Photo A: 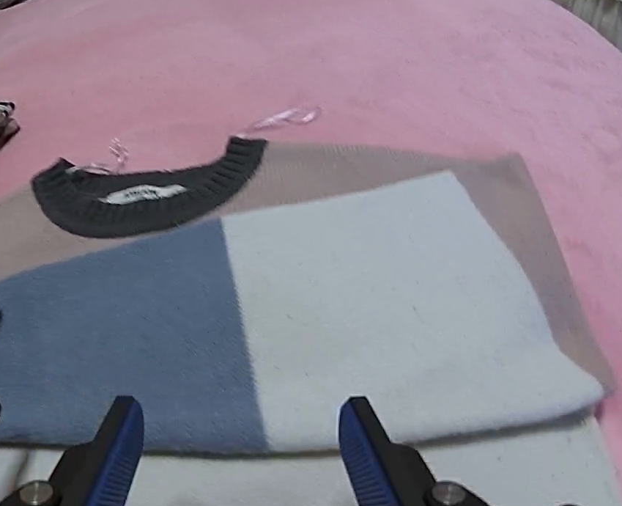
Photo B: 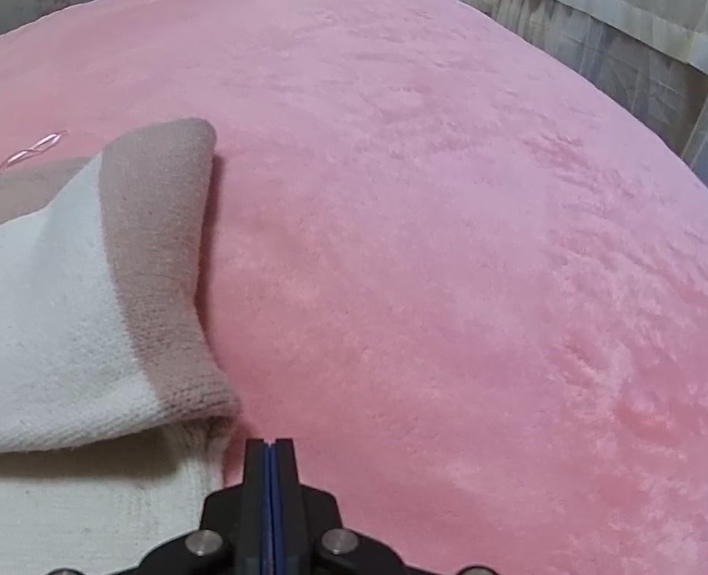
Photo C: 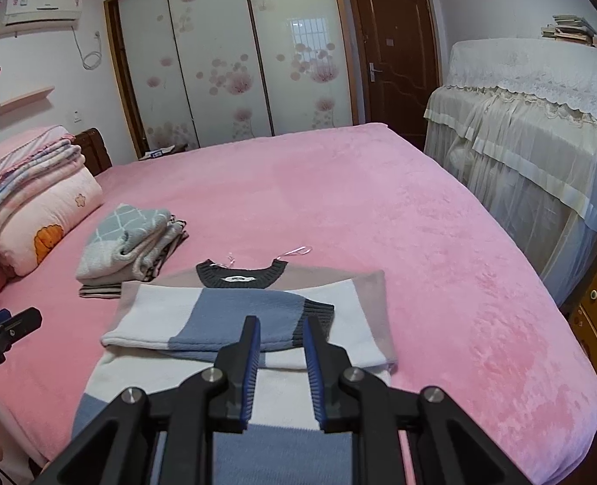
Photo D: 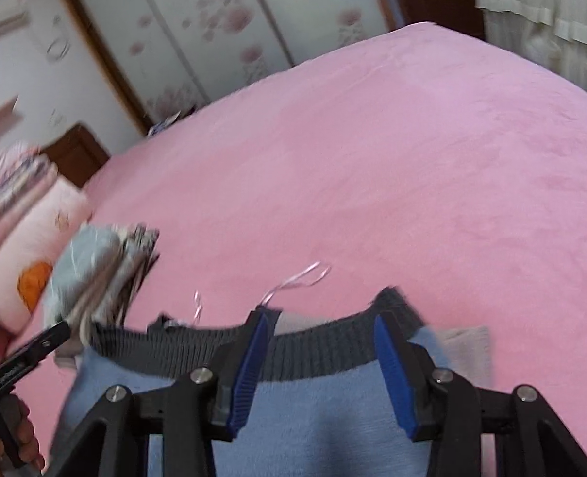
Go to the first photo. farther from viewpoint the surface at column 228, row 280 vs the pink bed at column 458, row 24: the pink bed at column 458, row 24
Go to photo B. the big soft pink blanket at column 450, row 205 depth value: 20.6 cm
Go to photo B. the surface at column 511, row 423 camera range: 13.6 cm
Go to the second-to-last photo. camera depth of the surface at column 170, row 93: 197.7 cm
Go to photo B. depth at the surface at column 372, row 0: 50.6 cm
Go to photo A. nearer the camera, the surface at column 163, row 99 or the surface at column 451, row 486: the surface at column 451, row 486
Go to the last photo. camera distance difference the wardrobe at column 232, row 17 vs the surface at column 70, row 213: 67.5 cm
